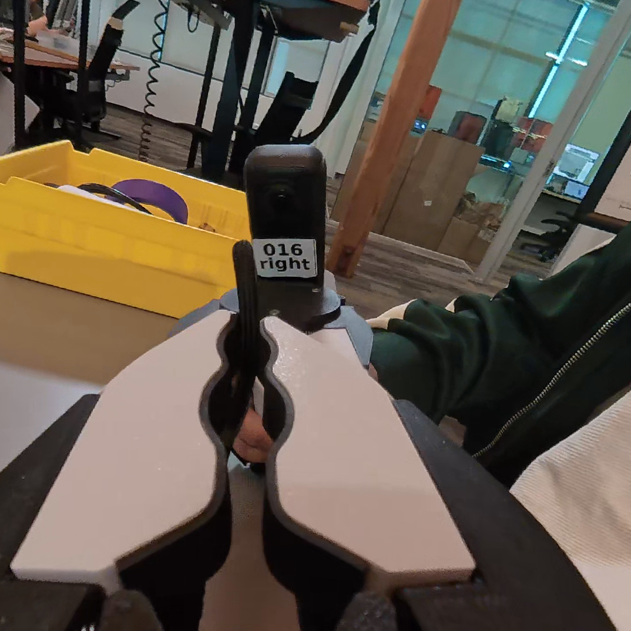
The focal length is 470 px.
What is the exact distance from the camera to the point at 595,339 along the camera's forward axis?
372mm

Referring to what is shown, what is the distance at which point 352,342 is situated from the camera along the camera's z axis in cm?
24.7

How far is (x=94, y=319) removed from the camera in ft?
1.404

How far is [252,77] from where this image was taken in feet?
8.606

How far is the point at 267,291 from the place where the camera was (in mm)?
295

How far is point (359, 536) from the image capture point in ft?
0.220

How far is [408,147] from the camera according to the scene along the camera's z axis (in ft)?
14.355

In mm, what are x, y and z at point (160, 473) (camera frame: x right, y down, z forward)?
(-26, 26, 74)

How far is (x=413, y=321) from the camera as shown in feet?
1.380

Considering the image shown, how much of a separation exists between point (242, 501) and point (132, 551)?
0.252 metres

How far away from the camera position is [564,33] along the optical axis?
549.2 cm

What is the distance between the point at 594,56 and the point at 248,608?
4.502 meters

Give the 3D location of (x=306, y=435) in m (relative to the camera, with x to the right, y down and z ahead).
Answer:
(-0.002, 0.022, 0.085)

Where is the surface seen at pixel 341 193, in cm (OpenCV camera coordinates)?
(19.9, -106.2, 434.6)
